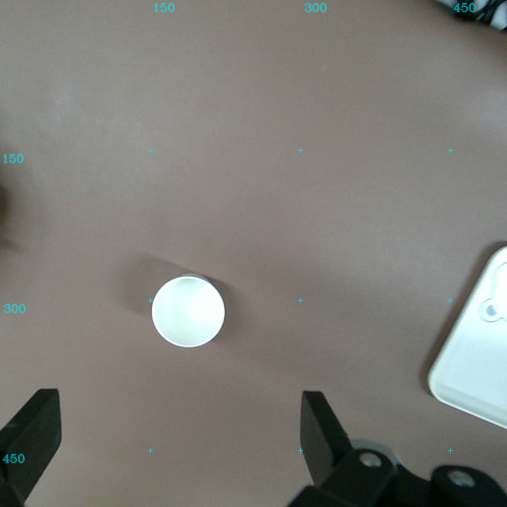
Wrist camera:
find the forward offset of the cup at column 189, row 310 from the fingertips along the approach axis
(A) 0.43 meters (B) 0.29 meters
B
